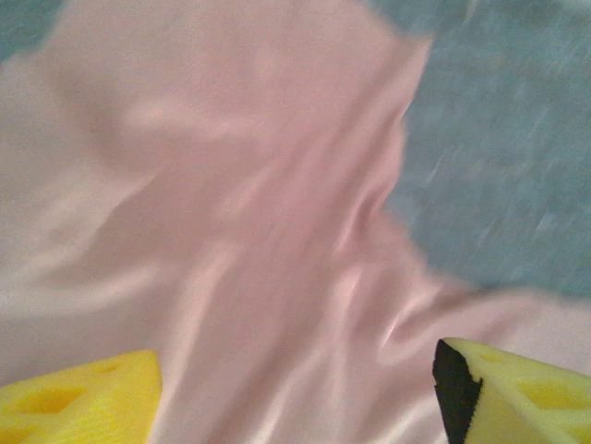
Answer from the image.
Operator: Need depth of the surface at 514,54 from the camera. In cm, please.
Robot: 22.9
Operator: Camera-to-surface at 210,116 range, in cm?
Robot: 17.6
Operator: In this picture, how far from the camera is the surface at 307,89, in cm?
Robot: 19.0
Operator: closer one? the surface at 55,418 / the surface at 66,243
Robot: surface at 55,418
Operator: Which has the larger depth value, the surface at 312,400 or the surface at 544,242?
Robot: surface at 544,242
Operator: How far is the surface at 544,242 to the surface at 307,89, in cm?
Robot: 19.2
Operator: Compute the norm of the vector from the surface at 55,418 to the surface at 66,243. In cm, please.
Robot: 12.0
